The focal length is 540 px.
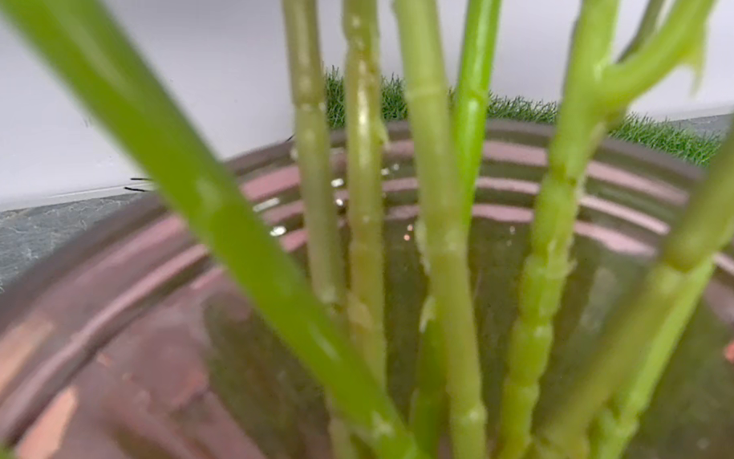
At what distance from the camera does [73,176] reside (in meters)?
0.473

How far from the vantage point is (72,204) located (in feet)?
1.458

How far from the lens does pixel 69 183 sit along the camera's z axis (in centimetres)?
47.5

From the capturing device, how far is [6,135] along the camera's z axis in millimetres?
447
